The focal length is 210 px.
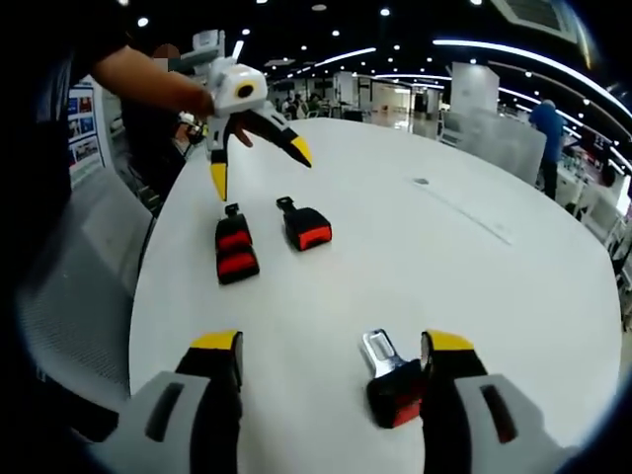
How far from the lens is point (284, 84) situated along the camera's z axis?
5.107 m

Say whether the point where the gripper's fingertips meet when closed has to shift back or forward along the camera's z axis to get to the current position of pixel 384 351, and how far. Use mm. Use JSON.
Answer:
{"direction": "forward", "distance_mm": 29}

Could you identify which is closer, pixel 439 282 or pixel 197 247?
pixel 439 282

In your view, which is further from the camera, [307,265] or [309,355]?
[307,265]

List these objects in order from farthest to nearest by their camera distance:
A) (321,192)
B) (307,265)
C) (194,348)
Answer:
1. (321,192)
2. (307,265)
3. (194,348)

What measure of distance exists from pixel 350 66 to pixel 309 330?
7.300 metres

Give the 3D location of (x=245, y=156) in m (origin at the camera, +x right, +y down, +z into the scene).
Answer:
(-0.290, -0.319, 0.691)

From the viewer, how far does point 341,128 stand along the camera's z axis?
1.041 m

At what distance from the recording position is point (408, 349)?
0.158 m

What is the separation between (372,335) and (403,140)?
0.897 meters

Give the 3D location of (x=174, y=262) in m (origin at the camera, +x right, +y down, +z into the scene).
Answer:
(-0.229, 0.031, 0.259)

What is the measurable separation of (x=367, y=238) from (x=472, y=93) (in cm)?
521.8

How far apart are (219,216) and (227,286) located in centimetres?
18.1

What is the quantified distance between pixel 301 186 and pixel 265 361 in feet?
1.154

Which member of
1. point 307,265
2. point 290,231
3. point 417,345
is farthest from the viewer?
point 290,231

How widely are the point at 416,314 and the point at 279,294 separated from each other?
14.4 cm

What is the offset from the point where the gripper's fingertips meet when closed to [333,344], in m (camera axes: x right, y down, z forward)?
(0.005, 0.029, 0.044)

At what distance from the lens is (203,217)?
0.355 meters

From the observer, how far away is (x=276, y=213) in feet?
1.131

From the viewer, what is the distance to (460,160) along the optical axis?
628 mm

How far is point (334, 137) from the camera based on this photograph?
84.2 cm

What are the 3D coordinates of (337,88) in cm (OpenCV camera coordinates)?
(40.7, -455.0, 493.5)

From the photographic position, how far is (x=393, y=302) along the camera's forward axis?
0.655ft

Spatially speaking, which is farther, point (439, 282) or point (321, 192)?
point (321, 192)

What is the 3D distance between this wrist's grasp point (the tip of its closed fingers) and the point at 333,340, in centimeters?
5.4

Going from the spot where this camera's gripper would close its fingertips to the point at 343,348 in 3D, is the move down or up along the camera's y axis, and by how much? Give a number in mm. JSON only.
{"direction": "down", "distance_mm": 31}

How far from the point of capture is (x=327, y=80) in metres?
5.220
